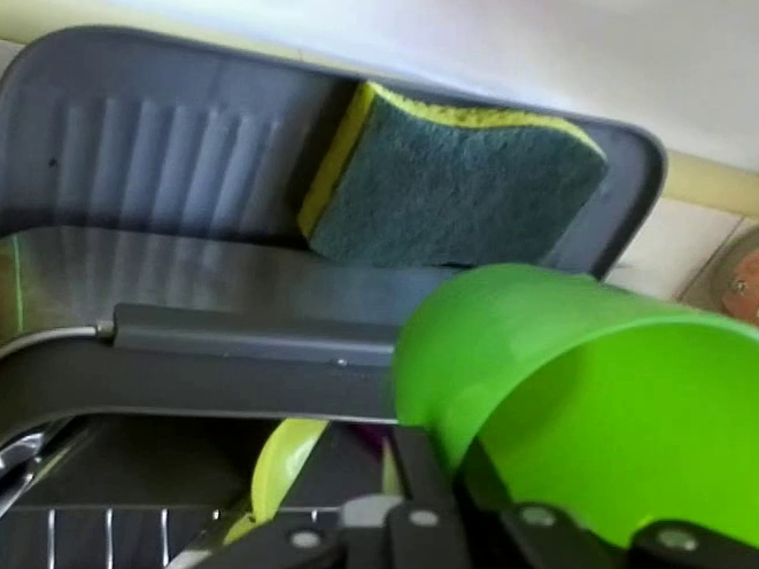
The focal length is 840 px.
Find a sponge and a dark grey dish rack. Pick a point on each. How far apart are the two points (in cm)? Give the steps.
Sponge: pixel (457, 184), depth ≈ 34.5 cm
Dark grey dish rack: pixel (245, 372), depth ≈ 29.8 cm
Difference in the image plane ≈ 11.6 cm
Depth difference = 34.5 - 29.8 = 4.7 cm
Total distance = sqrt(difference in the image plane^2 + depth difference^2) = sqrt(11.6^2 + 4.7^2) = 12.5 cm
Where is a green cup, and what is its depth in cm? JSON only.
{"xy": [658, 425], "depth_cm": 19.2}
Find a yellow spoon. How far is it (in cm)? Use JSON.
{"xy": [285, 465], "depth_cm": 30.4}
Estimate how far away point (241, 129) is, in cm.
32.9
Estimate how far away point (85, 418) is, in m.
0.309
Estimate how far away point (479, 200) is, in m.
0.354
